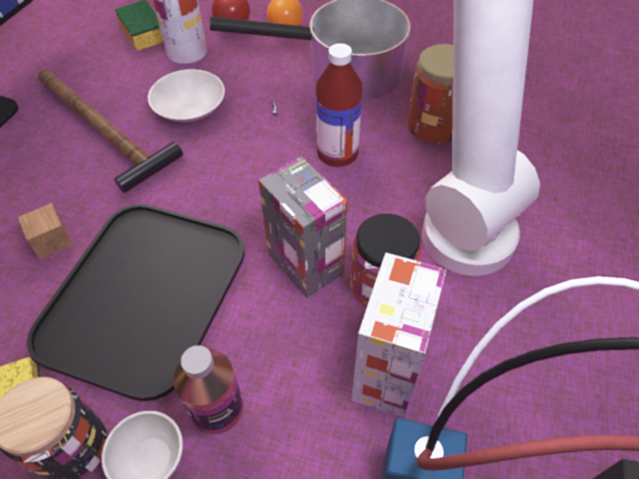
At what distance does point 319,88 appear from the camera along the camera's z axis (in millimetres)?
806

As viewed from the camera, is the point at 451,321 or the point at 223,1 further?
the point at 223,1

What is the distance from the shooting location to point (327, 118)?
82.7cm

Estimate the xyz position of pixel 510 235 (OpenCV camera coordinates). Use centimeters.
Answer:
(26.1, -0.6, 77.8)

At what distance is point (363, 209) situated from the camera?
0.852 metres

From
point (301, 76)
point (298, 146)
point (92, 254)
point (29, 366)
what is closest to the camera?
point (29, 366)

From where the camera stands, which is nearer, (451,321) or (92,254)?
(451,321)

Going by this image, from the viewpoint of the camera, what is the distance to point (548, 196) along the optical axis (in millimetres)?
864

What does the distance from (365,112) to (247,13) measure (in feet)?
1.064

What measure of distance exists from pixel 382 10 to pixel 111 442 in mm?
821

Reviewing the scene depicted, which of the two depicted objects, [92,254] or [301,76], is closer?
[92,254]

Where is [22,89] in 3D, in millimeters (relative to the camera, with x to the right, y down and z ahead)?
(-531, -269, 1021)

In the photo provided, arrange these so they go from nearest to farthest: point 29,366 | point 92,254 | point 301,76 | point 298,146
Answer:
point 29,366, point 92,254, point 298,146, point 301,76

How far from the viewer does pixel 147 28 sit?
106.4 cm

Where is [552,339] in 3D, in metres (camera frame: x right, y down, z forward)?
(0.296, 0.127, 0.724)

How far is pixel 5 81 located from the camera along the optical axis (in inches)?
40.74

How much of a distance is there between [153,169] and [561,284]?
2.105 ft

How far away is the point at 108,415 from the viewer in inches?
26.40

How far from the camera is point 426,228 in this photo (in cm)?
78.9

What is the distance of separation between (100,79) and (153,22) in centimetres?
15.1

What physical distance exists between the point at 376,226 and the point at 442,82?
27.7 centimetres

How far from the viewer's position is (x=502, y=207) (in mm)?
694

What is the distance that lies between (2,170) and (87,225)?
196 mm
